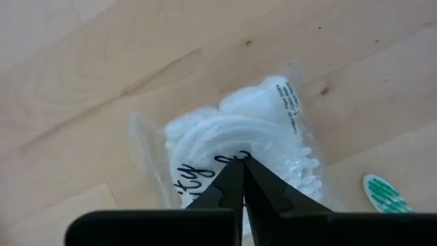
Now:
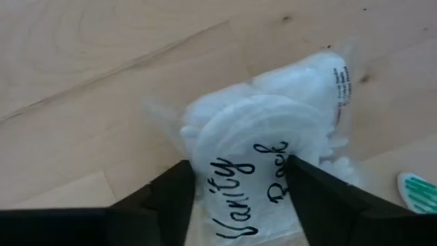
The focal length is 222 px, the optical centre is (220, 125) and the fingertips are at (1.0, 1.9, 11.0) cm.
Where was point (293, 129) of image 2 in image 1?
[252, 139]
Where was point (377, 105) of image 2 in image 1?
[338, 114]
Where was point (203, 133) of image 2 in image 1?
[177, 147]
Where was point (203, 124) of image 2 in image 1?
[178, 140]
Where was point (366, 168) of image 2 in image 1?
[335, 171]
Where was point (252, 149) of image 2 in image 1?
[214, 160]
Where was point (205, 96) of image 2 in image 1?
[180, 117]
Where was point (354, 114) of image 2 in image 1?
[316, 123]
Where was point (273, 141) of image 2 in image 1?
[234, 151]
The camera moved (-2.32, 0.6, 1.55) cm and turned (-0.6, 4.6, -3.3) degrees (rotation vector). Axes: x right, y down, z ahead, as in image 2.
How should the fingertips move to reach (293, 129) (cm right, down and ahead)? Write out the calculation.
Same point in image 1: (252, 139)
Lens distortion: small
With the camera's turn undone = (252, 139) rotated by (0.6, -4.6, 3.3) degrees = (233, 138)
Shift in x = 233 - 293 = -60 px
Pixels from centre = 233 - 220 = 13 px
Depth = (focal length * move right - pixels from centre * move ahead) / shift = (222 * (-2.32) - 13 * 1.55) / (-60) = (-515.04 - 20.15) / (-60) = -535.19 / (-60) = 8.9 cm
Right of the camera = (x - centre x) * depth / focal length = (293 - 220) * 8.9 / 222 = 2.9 cm
Down from the camera = (y - centre y) * depth / focal length = (129 - 125) * 8.9 / 222 = 0.2 cm
From the fingertips = (right, down, depth) - fingertips = (2.9, 0.2, 8.9) - (1.0, 1.9, 11.0) = (1.9, -1.7, -2.1) cm
Between the fingers? no
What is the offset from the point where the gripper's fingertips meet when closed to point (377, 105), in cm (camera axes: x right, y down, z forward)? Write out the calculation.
Same point in image 1: (338, 114)
Lens distortion: small
With the camera's turn undone = (338, 114) rotated by (0.6, -4.6, 3.3) degrees = (317, 118)
Shift in x = 317 - 377 = -60 px
Pixels from centre = 317 - 220 = 97 px
Depth = (focal length * move right - pixels from centre * move ahead) / shift = (222 * (-2.32) - 97 * 1.55) / (-60) = (-515.04 - 150.35) / (-60) = -665.39 / (-60) = 11.1 cm
Right of the camera = (x - centre x) * depth / focal length = (377 - 220) * 11.1 / 222 = 7.9 cm
Down from the camera = (y - centre y) * depth / focal length = (105 - 125) * 11.1 / 222 = -1.0 cm
From the fingertips = (right, down, depth) - fingertips = (7.9, -1.0, 11.1) - (1.0, 1.9, 11.0) = (6.9, -2.9, 0.1) cm
Between the fingers? no
